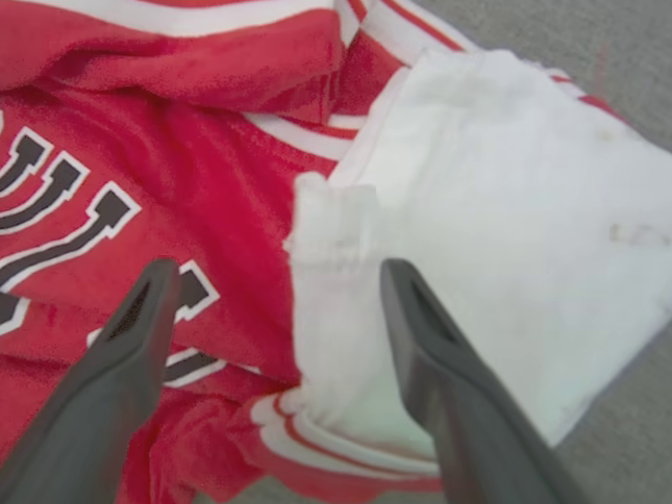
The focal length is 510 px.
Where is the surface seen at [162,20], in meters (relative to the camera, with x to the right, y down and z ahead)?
(-0.049, -0.065, 0.137)

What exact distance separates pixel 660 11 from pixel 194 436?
0.218 metres

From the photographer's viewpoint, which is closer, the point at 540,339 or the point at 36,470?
the point at 36,470

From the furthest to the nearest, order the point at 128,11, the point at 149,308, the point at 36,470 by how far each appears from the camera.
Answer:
1. the point at 128,11
2. the point at 149,308
3. the point at 36,470

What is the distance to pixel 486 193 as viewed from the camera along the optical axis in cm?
14.1

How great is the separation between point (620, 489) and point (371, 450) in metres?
0.091

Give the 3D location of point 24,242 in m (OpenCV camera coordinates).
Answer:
(-0.084, -0.003, 0.128)

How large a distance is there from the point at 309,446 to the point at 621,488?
0.104 m

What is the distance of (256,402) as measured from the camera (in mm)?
130

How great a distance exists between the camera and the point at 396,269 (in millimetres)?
106

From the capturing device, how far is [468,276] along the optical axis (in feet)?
0.448

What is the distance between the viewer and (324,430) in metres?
0.117

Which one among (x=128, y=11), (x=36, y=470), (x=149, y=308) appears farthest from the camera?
(x=128, y=11)

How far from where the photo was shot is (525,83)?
0.148m

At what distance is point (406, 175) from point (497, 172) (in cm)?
2.4

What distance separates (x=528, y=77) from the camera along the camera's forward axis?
149 mm

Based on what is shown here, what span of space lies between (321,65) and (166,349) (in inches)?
3.42

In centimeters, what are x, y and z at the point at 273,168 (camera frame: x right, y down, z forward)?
(-1.9, -2.6, 15.3)

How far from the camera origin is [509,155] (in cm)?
14.4

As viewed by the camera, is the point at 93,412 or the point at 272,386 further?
the point at 272,386

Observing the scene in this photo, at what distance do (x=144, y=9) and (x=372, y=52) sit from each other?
0.228ft

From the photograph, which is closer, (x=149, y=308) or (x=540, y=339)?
(x=149, y=308)

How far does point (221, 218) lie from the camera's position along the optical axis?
0.479 ft
